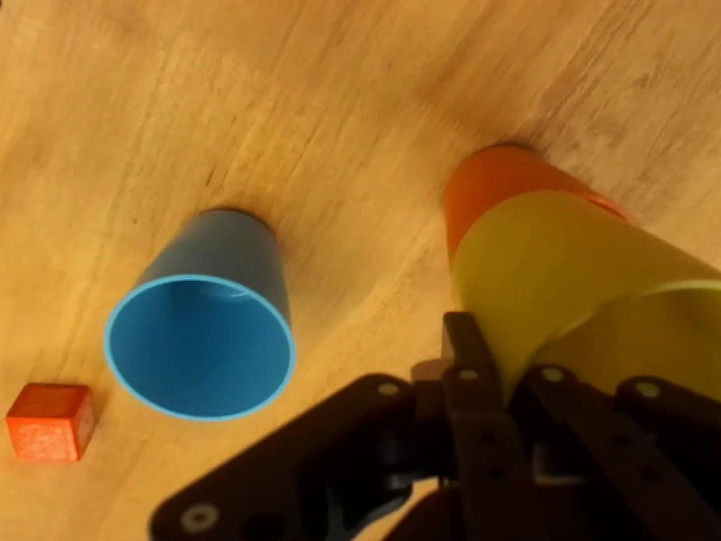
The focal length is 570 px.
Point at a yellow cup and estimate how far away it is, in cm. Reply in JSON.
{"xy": [555, 242], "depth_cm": 16.0}
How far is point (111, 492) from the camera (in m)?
0.406
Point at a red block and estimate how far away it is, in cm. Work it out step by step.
Position in the image: (51, 422)
Endpoints: (50, 461), (51, 383)
Size in the image = sqrt((51 - 50)**2 + (461 - 383)**2) = 78 px
Physical size ~ 4.6 cm
Depth = focal length * physical size / size in the image = 570 * 4.6 / 78 = 33.6 cm
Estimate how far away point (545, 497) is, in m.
0.091
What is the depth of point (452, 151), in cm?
28.4
